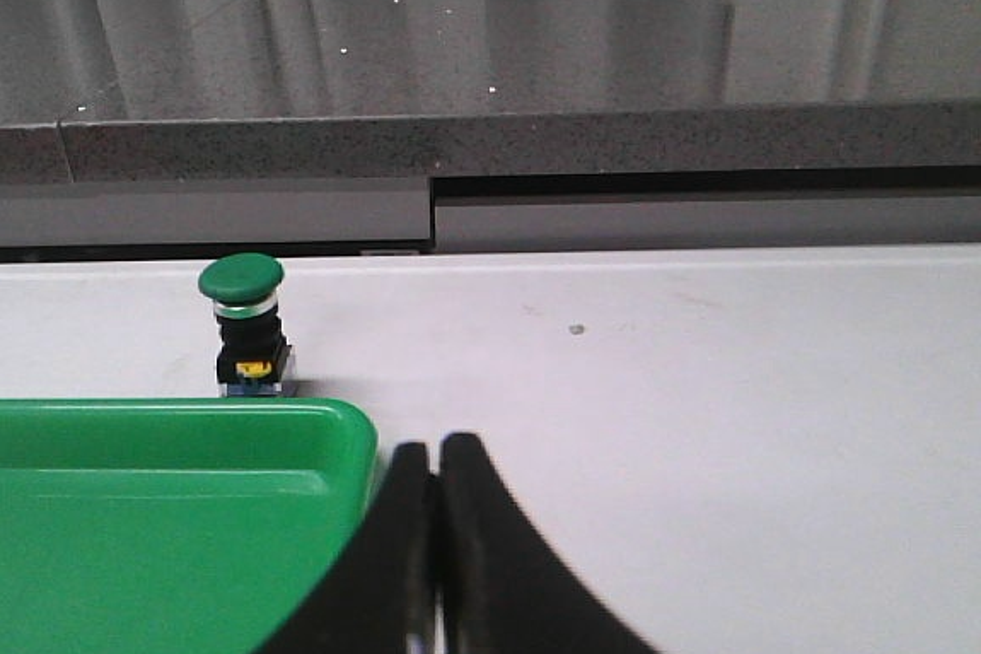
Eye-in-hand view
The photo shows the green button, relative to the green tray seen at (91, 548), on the right.
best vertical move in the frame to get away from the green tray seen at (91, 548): up
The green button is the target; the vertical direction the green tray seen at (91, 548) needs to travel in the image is up.
